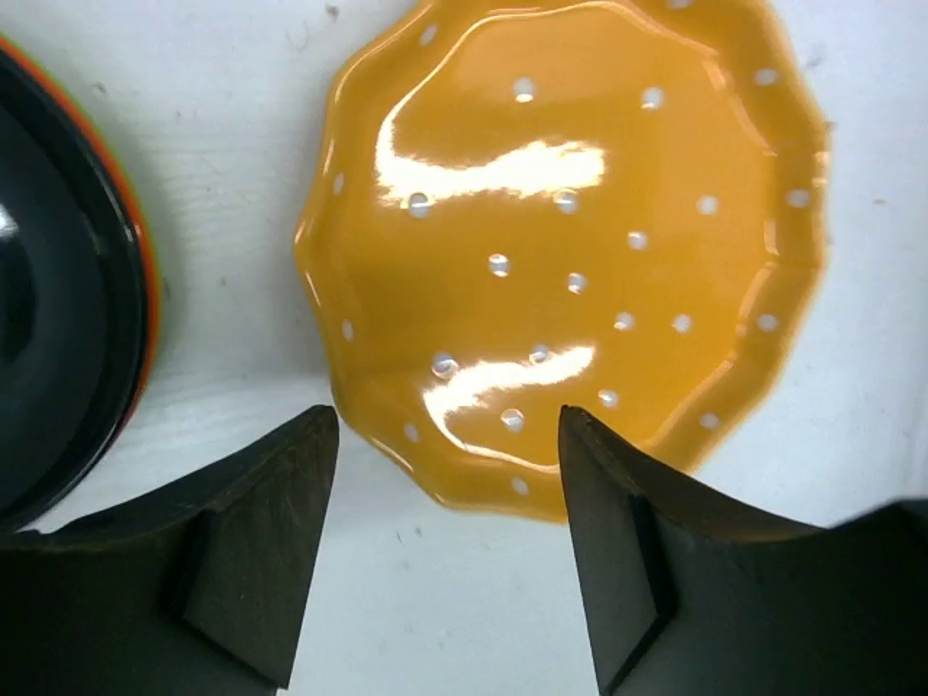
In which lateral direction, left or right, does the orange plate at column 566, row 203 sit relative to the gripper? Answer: right
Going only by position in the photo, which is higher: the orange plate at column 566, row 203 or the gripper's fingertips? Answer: the orange plate at column 566, row 203
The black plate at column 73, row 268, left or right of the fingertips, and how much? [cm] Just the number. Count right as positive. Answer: -9.5
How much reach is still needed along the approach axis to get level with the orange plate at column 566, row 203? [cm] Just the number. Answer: 8.1
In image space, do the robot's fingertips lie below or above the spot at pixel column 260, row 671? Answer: above
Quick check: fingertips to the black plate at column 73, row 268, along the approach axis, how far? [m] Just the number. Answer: 0.025
